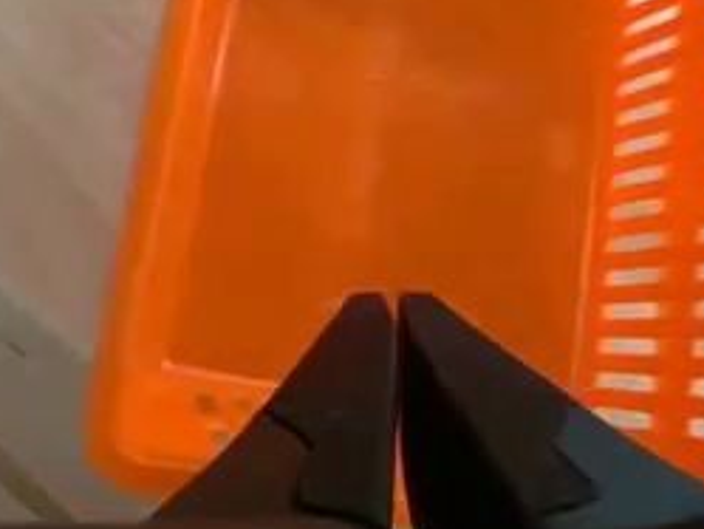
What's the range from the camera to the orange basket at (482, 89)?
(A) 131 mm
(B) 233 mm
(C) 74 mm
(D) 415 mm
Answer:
B
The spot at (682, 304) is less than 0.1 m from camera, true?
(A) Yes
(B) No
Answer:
B
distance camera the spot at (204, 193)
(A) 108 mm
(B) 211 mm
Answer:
B
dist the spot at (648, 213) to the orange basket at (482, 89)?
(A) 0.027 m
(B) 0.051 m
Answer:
B
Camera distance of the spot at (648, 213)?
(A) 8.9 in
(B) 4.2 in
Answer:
A
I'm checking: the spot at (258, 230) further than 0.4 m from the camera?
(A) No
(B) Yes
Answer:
A
